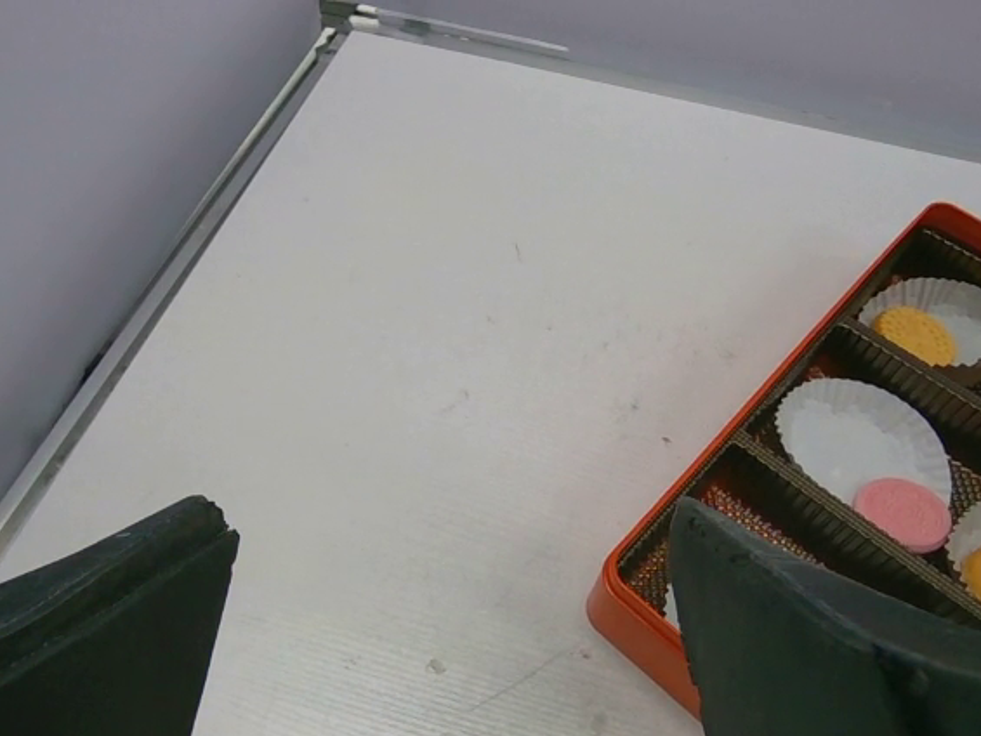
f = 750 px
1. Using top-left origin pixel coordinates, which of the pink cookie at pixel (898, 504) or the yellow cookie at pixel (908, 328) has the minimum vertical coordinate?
The yellow cookie.
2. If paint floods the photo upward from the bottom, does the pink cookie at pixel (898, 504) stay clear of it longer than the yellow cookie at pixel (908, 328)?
No.
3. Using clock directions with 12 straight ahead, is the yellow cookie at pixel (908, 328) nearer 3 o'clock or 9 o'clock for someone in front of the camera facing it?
9 o'clock.
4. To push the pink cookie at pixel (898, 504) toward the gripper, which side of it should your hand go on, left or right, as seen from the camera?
Right.
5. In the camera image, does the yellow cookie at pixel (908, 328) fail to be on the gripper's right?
No.
